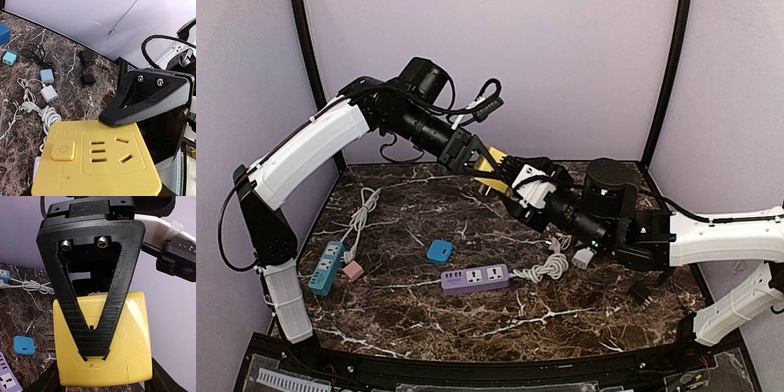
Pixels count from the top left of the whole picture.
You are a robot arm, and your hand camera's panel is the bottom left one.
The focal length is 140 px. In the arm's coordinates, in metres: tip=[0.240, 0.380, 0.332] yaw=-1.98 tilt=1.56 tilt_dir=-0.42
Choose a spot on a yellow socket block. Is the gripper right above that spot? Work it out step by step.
Yellow socket block: pixel (135, 335)
Spot straight below the gripper: (105, 365)
Offset right in the image ≈ -0.007 m (measured parallel to the ground, though from here the point appears right of the landing spot)
Offset up in the image ≈ -0.002 m
Image right, in the arm's axes = (cos(yaw), sin(yaw)) = (cos(-1.98), sin(-1.98)) = (-0.398, -0.917)
Image up, in the arm's axes = (-sin(yaw), cos(yaw)) = (0.917, -0.398)
Move = offset right × image right + offset up × image up = -0.007 × (-0.398, -0.917) + (-0.002) × (0.917, -0.398) = (0.001, 0.007) m
New position = tip + move = (0.240, 0.380) + (0.001, 0.007) = (0.241, 0.387) m
Length of the move = √(0.001² + 0.007²) = 0.007 m
Lined up (within 0.02 m)? 0.007 < 0.02, so yes
